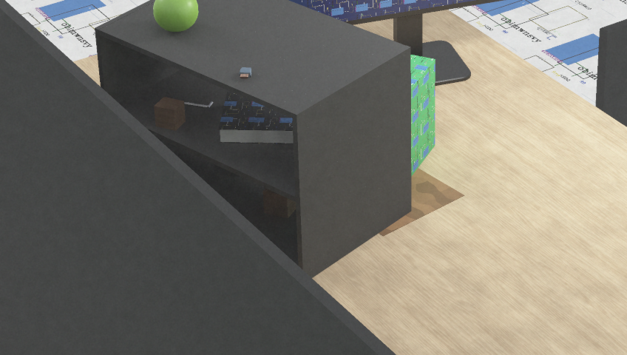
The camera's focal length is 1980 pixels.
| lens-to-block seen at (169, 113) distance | 3.6 m |
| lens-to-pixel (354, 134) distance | 3.5 m |
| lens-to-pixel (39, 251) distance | 3.7 m |
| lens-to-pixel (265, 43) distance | 3.5 m |
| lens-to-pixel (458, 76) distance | 4.1 m |
